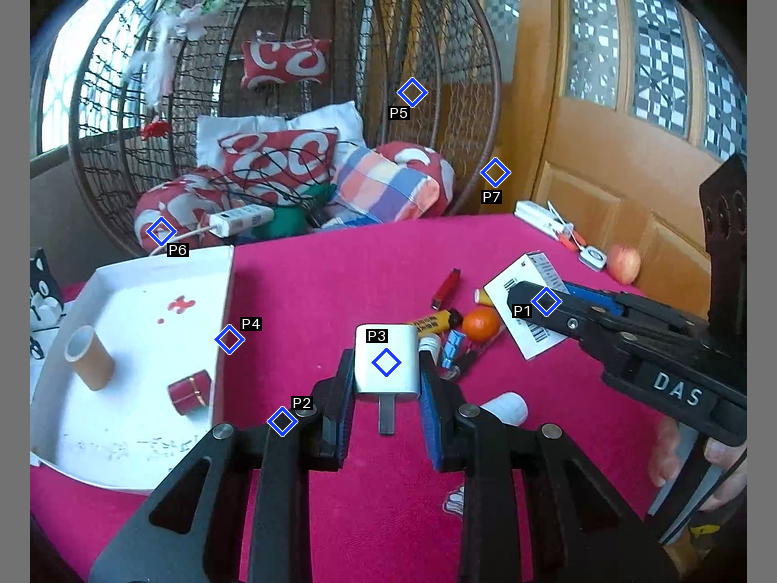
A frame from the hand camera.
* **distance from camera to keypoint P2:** 72 mm
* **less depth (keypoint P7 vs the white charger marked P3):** the white charger marked P3
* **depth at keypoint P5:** 733 mm
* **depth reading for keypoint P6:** 341 mm
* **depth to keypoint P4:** 253 mm
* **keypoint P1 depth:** 112 mm
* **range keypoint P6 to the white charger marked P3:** 461 mm
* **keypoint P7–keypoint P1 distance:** 737 mm
